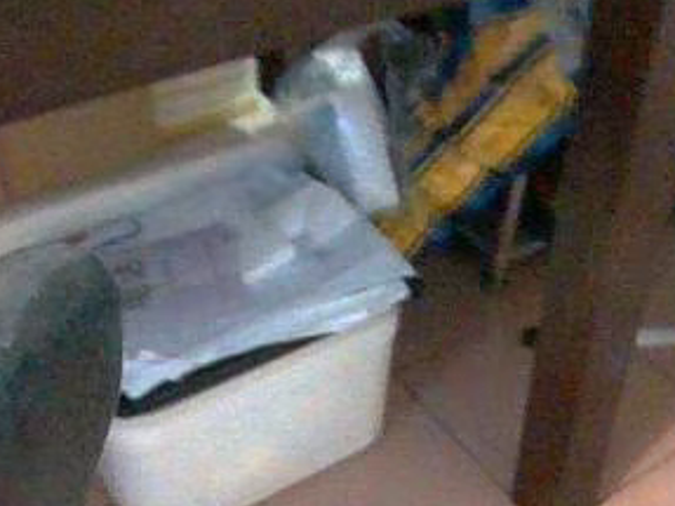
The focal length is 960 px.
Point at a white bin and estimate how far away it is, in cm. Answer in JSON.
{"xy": [186, 464], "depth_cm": 86.9}
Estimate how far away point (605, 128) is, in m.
0.665
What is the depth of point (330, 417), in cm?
94.6
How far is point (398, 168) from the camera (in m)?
1.021
